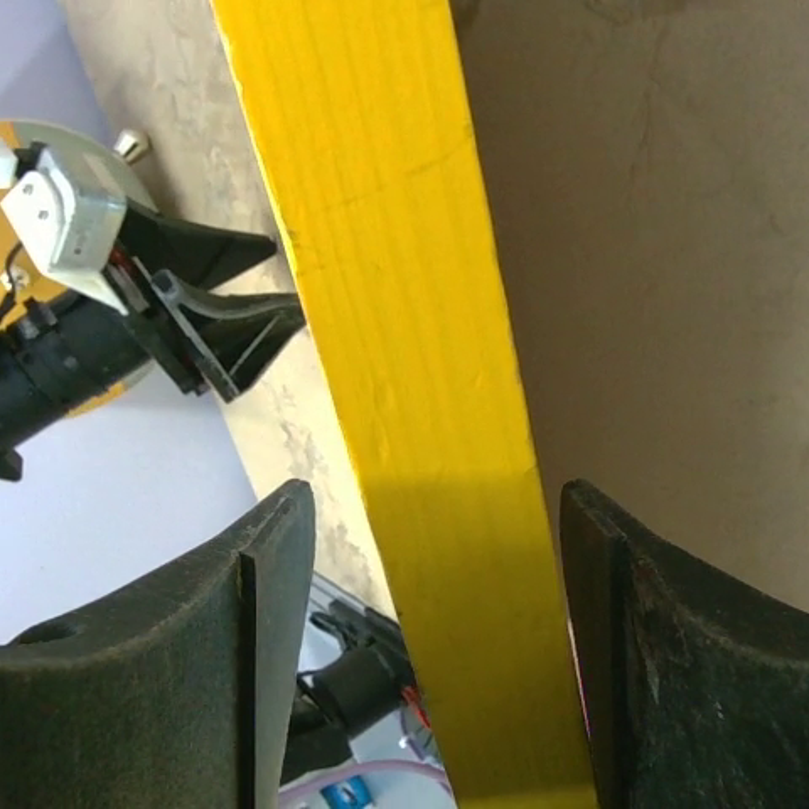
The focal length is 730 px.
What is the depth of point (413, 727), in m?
0.651
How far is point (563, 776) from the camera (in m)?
0.115
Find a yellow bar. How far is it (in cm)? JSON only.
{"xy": [349, 63], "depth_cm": 8.7}
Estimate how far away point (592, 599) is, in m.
0.114
